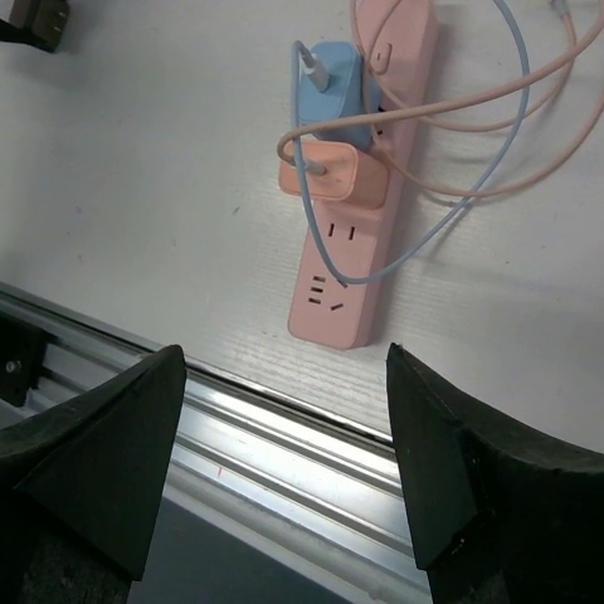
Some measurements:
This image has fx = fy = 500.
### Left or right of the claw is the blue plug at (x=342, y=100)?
right

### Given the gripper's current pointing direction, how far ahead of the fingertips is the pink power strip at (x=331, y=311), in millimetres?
92

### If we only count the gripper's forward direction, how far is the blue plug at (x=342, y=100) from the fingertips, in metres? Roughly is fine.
0.14

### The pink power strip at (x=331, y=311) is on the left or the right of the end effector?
right

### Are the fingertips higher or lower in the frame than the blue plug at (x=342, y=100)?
lower

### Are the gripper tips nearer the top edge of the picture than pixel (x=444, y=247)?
no

